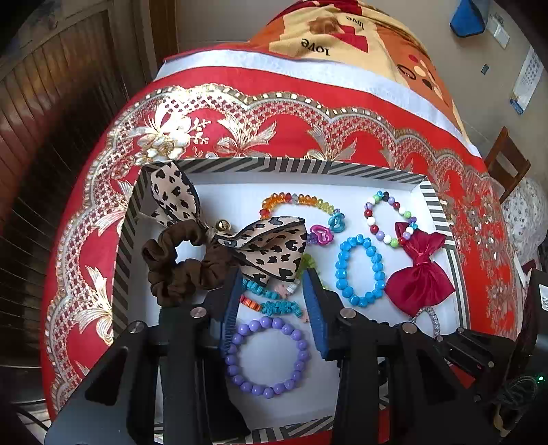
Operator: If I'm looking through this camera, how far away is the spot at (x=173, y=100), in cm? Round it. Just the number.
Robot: 23
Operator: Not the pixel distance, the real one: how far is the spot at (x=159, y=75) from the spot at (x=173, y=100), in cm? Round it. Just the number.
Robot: 10
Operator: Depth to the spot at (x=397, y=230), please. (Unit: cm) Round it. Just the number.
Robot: 21
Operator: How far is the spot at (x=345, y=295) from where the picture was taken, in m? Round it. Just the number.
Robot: 0.17
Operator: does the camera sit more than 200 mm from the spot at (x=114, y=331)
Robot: No.
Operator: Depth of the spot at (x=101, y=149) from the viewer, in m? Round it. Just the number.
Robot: 0.20
